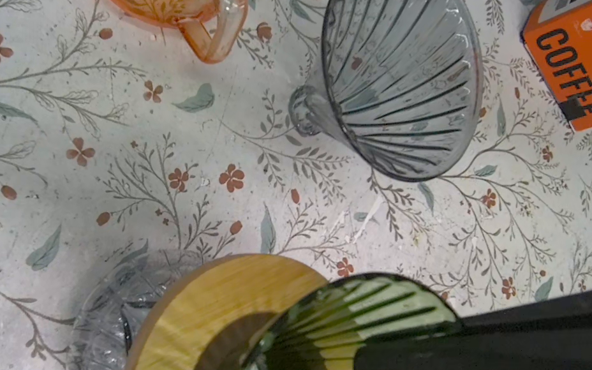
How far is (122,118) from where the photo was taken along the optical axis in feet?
0.777

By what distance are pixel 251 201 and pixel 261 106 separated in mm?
59

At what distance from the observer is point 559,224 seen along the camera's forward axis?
1.530 ft

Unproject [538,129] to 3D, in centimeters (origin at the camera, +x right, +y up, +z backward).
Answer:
(21.3, 4.3, -45.8)

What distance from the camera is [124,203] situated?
0.759ft

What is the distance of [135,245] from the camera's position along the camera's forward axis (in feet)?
0.762

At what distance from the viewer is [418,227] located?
36.2cm

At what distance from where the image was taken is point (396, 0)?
0.267m

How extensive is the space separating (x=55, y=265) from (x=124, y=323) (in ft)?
0.157

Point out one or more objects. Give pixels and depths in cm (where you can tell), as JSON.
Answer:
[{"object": "grey glass dripper", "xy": [399, 63]}, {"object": "wooden collar", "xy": [174, 335], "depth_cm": 13.2}]

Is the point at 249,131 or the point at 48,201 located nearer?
the point at 48,201

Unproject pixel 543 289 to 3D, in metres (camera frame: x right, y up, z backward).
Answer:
(0.221, -0.093, -0.445)

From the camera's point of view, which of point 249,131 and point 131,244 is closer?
point 131,244

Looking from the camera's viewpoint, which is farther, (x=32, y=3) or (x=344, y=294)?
(x=32, y=3)

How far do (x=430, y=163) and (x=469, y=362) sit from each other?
0.466ft

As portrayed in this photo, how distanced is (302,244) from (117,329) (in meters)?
0.134

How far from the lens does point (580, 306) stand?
0.129m

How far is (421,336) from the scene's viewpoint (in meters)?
0.141
